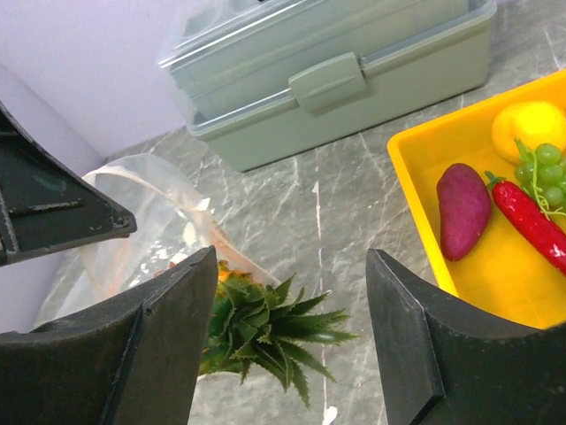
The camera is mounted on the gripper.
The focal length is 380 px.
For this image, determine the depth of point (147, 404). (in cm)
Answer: 8.8 cm
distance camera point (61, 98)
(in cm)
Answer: 79.7 cm
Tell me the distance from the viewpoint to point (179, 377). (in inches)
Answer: 4.3 in
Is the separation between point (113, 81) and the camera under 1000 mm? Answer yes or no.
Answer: Yes
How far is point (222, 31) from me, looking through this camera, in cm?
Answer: 46.9 cm
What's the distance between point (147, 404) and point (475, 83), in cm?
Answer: 55.6 cm
